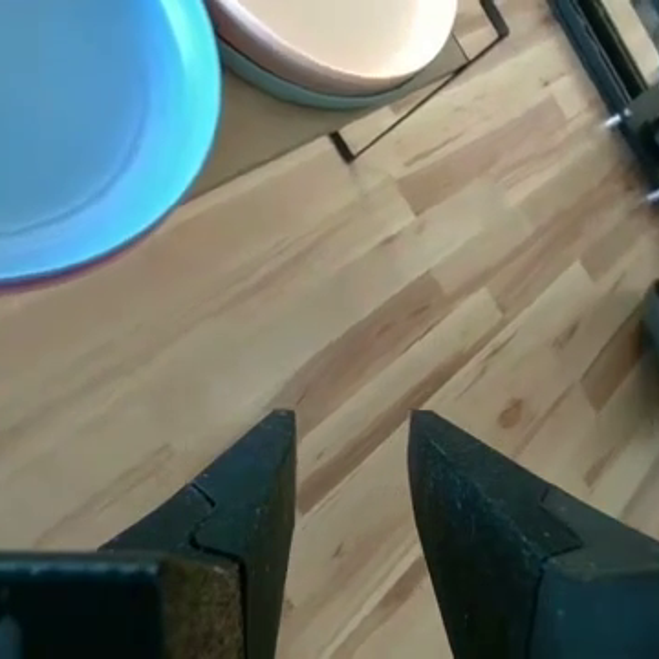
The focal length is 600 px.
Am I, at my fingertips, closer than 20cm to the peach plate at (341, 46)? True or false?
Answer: False
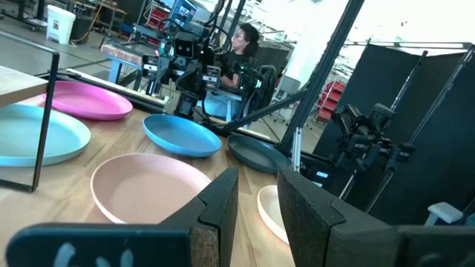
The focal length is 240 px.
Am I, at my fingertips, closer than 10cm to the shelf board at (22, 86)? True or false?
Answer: False
